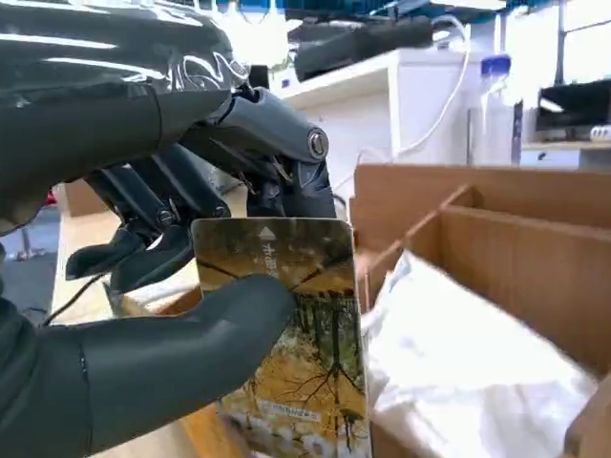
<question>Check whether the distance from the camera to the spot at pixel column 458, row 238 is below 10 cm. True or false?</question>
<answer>False</answer>
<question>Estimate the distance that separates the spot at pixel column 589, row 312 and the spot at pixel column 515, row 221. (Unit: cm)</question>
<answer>That's roughly 4.3 cm.</answer>
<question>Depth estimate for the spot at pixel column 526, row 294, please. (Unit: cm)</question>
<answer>It's roughly 17.2 cm from the lens.</answer>
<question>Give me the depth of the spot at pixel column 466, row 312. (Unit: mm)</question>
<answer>Close to 151 mm.</answer>
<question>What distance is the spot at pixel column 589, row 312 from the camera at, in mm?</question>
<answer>Maybe 152 mm.</answer>
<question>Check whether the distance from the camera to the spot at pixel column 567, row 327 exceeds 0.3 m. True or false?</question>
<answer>False</answer>
